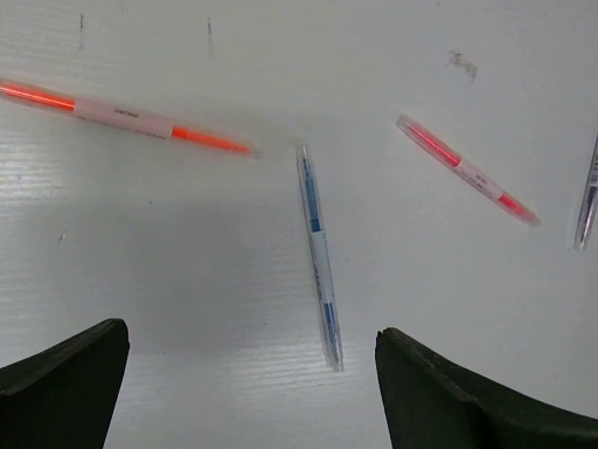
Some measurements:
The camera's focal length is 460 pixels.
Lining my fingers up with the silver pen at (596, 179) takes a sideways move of 28 centimeters right.
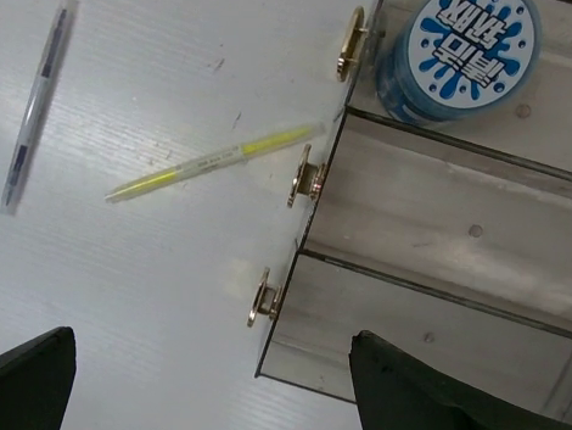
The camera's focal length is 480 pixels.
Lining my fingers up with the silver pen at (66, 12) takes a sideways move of 11 centimeters left.
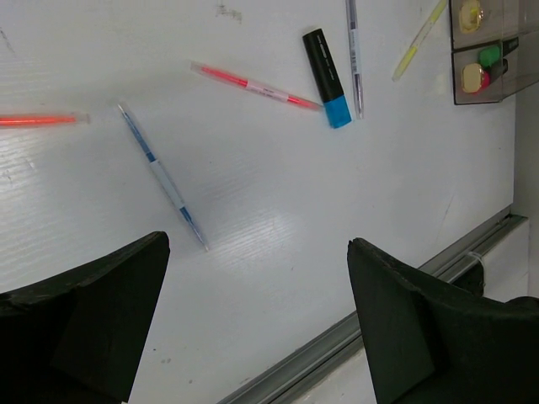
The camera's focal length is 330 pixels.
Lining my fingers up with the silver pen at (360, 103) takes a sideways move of 11 centimeters right.
